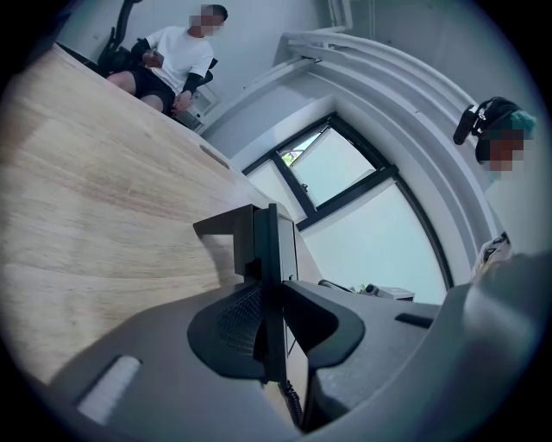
(1) depth of the point at 295,214
Use cm.
Solution: 124.6
(2) depth of the point at 372,227
Use cm.
Solution: 98.7
(3) depth of the thin black handset at pixel 272,260
Use cm.
Solution: 10.9
